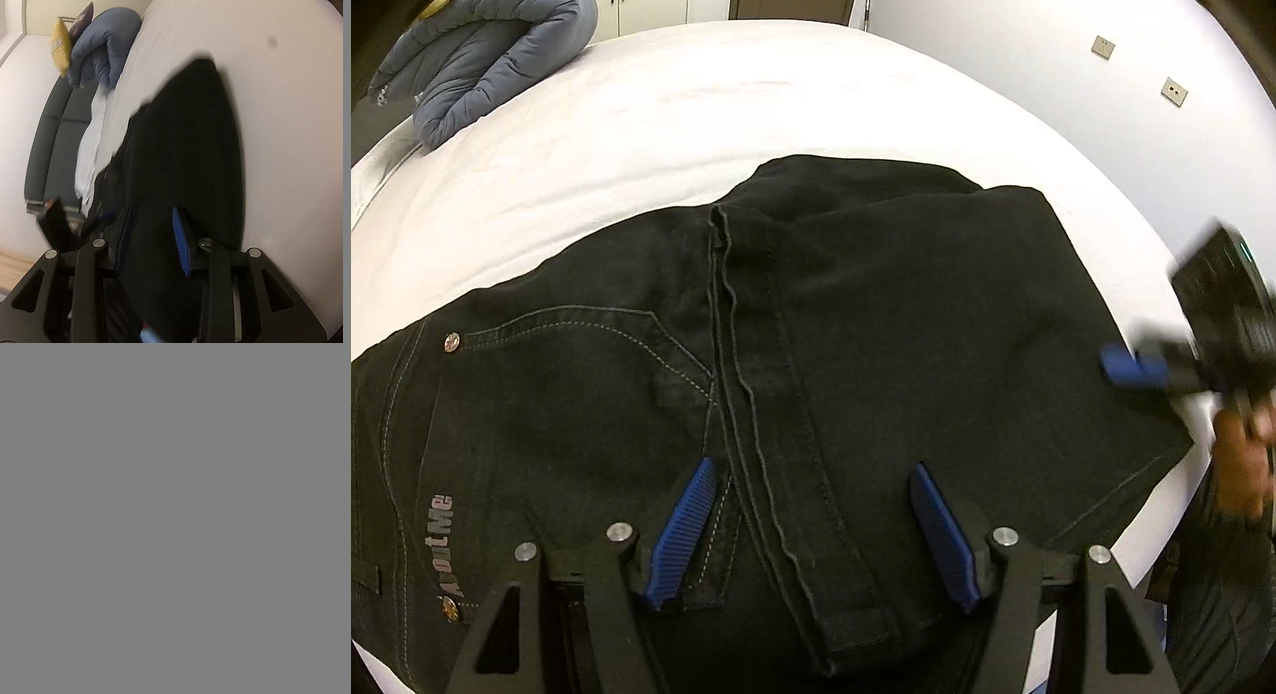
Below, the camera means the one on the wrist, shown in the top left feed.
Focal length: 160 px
The yellow cushion at (x=61, y=47) or the dark grey sofa at (x=51, y=145), which one's closer?
The yellow cushion.

Camera distance of the spot at pixel (x=20, y=145)? Give it in m.
About 1.265 m.

What's the camera's distance to the spot at pixel (x=193, y=251)? Give it in m.
About 0.079 m.

Which is the more faraway one, the spot at pixel (x=59, y=171) or the spot at pixel (x=283, y=251)?
The spot at pixel (x=59, y=171).

Out of the spot at pixel (x=45, y=182) and the spot at pixel (x=229, y=88), which one is the farther away?
The spot at pixel (x=45, y=182).

Guess how far the spot at pixel (x=214, y=203) is from the lens. Give it in m.
About 0.125 m.

